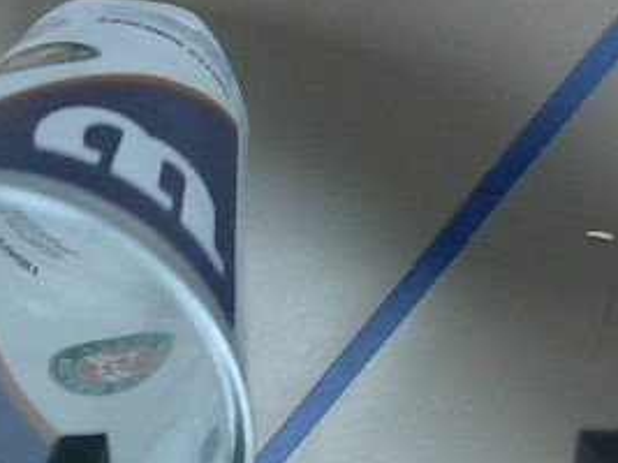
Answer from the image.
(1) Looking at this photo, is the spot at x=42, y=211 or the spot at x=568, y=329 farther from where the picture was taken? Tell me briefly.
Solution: Farther: the spot at x=568, y=329
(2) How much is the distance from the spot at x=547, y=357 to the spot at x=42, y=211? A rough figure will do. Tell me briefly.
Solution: Straight line: 275 millimeters.
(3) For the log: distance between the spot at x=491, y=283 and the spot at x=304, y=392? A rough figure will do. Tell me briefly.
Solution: Close to 76 millimeters.
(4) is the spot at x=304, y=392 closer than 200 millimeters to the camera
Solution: nope
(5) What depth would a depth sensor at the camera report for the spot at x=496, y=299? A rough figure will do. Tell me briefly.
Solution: Maybe 378 millimeters.
